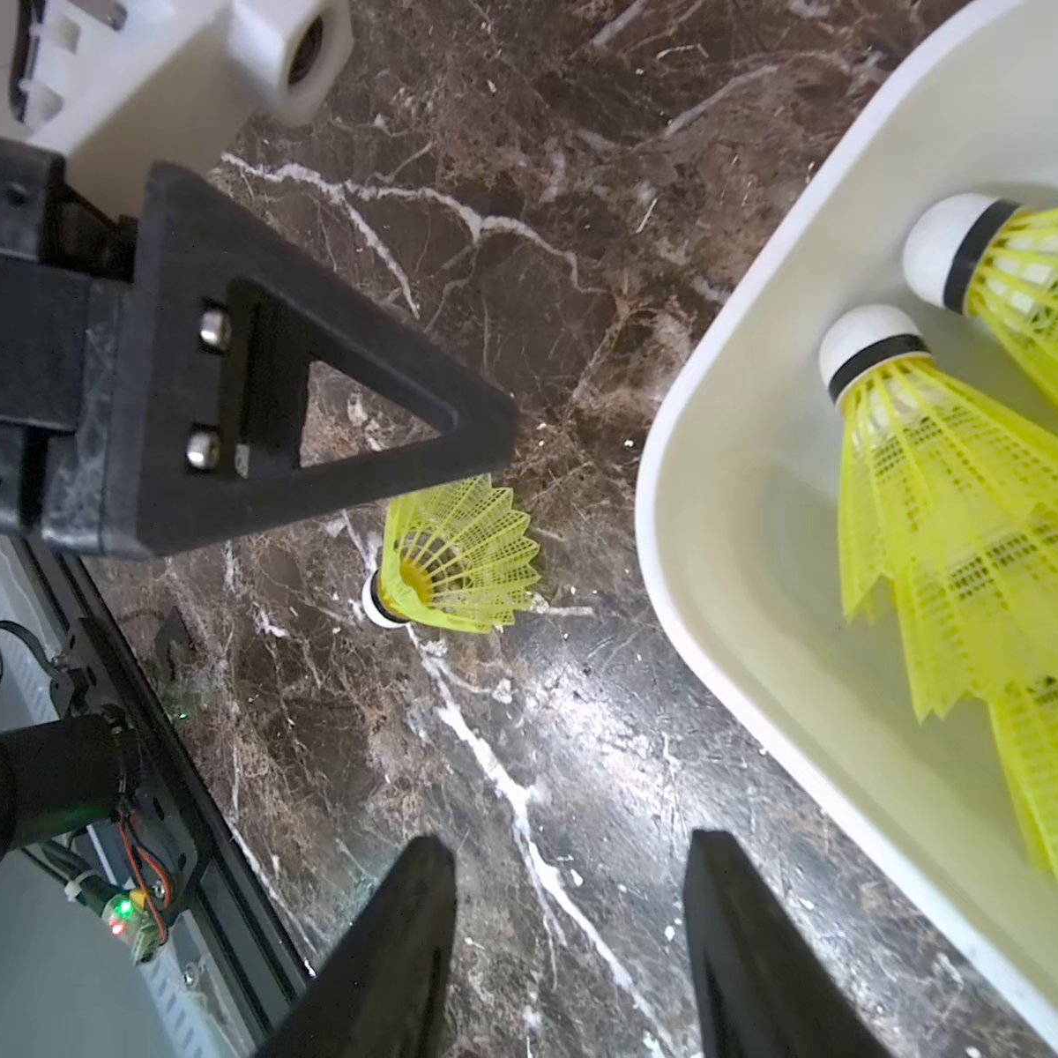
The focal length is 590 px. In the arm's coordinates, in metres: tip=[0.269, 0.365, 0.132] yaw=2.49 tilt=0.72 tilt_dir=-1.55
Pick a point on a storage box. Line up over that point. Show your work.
Storage box: at (671, 459)
Spot straight below the gripper: (745, 712)
Offset right in the image ~ -0.002 m
Offset up in the image ~ 0.070 m
Image right, in the arm's axes = (cos(yaw), sin(yaw)) = (cos(2.49), sin(2.49)) = (-0.795, 0.606)
Image up, in the arm's axes = (-sin(yaw), cos(yaw)) = (-0.606, -0.795)
Move = offset right * image right + offset up * image up = -0.002 * (-0.795, 0.606) + 0.070 * (-0.606, -0.795) = (-0.041, -0.057) m
New position = tip + move = (0.269, 0.365) + (-0.041, -0.057) = (0.228, 0.308) m
Distance to move = sqrt((-0.041)**2 + (-0.057)**2) = 0.070 m
Already lined up (within 0.02 m)? 0.070 >= 0.02, so no
